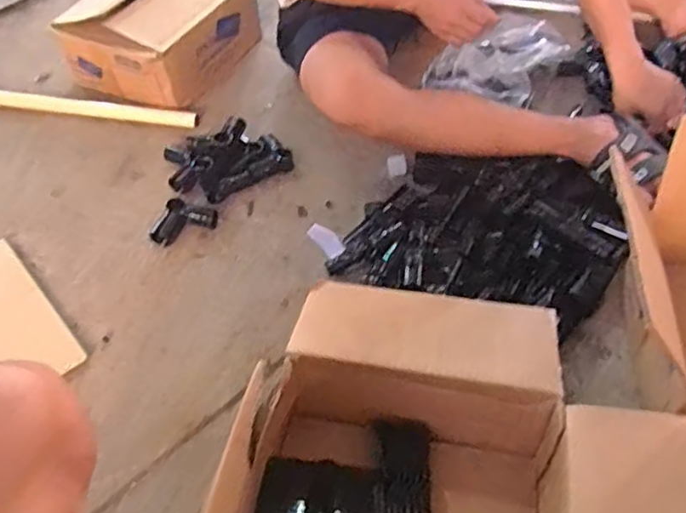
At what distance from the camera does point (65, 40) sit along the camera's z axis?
1217mm

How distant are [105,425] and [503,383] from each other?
493mm

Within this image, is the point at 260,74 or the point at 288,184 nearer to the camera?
the point at 288,184

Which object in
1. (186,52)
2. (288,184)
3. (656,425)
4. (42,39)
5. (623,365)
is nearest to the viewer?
(656,425)

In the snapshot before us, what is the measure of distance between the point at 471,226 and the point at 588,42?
24.86 inches

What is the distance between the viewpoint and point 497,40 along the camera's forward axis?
1336 millimetres

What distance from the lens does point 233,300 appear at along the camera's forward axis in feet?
3.054

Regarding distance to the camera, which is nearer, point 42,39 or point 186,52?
point 186,52

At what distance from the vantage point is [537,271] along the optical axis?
2.994ft

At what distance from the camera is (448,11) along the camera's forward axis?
1.064 m

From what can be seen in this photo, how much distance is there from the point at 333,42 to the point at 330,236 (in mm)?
310

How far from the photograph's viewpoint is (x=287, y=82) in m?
1.298

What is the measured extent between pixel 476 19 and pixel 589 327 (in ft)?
1.756

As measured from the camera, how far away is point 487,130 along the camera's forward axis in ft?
3.340

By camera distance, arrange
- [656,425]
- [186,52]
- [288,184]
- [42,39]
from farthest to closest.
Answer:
[42,39] → [186,52] → [288,184] → [656,425]

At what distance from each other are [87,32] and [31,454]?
1005 millimetres

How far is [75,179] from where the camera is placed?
1127mm

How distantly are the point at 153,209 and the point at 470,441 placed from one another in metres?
0.632

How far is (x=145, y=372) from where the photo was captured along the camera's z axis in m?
0.860

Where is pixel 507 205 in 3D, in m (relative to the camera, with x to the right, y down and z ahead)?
(0.250, -0.078, 0.976)

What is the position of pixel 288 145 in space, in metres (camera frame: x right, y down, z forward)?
(-0.095, -0.197, 1.132)

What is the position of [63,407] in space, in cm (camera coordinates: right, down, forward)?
(-18.3, 9.8, 41.9)

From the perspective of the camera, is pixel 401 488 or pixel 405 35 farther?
pixel 405 35
